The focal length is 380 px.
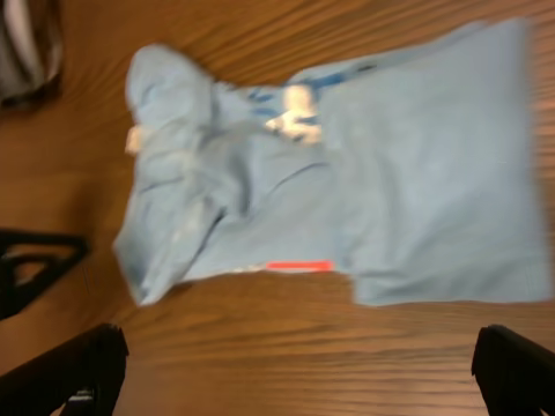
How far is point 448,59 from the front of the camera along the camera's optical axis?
0.23 m

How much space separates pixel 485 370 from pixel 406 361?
22.5 cm

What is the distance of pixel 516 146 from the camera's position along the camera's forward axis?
0.711 ft

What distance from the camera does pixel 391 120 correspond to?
25.1 cm

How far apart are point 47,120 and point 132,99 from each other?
193 millimetres

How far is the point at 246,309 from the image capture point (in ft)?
1.18

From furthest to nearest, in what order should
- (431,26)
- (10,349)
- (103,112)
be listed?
(10,349)
(103,112)
(431,26)

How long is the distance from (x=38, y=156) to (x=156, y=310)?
26.9 cm

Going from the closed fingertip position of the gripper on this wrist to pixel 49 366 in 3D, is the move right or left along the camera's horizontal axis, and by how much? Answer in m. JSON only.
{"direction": "left", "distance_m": 0.047}

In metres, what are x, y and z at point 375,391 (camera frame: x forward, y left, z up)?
(0.304, -0.081, -0.151)

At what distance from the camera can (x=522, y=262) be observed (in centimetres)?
22.2

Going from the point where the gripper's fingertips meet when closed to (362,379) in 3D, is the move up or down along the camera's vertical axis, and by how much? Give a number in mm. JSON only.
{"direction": "down", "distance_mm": 109}

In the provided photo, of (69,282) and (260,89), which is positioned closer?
(260,89)

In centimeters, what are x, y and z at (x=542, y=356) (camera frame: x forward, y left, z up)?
(7.0, -5.2, -2.9)

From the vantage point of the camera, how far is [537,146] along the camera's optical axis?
244 mm

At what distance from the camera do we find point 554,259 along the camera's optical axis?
0.24m

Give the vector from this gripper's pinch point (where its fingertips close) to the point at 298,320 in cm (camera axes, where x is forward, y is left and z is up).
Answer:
(24.0, -1.4, -6.6)

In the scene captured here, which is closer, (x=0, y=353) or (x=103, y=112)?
(x=103, y=112)

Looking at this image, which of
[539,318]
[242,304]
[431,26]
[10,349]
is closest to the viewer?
[539,318]

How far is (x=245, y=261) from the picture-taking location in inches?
12.56

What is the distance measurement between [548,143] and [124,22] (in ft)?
1.41

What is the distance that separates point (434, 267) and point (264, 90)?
0.660 ft

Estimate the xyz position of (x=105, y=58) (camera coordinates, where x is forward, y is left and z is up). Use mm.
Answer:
(439, 196, 172)

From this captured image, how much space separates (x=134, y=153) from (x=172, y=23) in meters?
0.14

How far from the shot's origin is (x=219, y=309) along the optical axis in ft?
1.23

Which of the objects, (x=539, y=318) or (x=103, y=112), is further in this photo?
(x=103, y=112)

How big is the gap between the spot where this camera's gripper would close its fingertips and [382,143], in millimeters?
190
